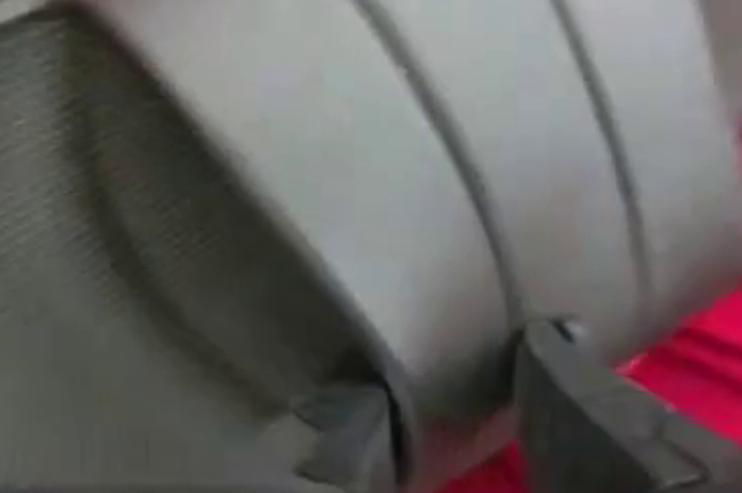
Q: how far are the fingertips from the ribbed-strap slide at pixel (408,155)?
~3.4 cm
